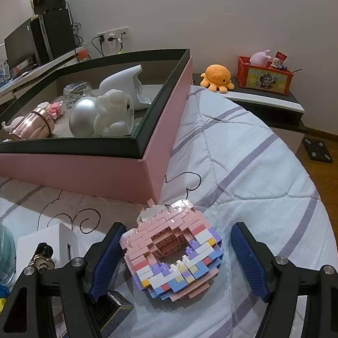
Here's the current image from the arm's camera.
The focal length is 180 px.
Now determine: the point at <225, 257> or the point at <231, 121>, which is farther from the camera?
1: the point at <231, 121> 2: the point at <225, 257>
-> 1
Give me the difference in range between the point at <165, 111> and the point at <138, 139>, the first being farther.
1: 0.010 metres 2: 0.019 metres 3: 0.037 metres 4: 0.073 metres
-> 3
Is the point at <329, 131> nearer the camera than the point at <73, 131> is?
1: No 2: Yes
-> 1
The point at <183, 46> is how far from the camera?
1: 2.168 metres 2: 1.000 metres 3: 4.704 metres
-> 2
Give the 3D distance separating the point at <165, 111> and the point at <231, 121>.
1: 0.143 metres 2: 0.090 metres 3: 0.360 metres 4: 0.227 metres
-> 2
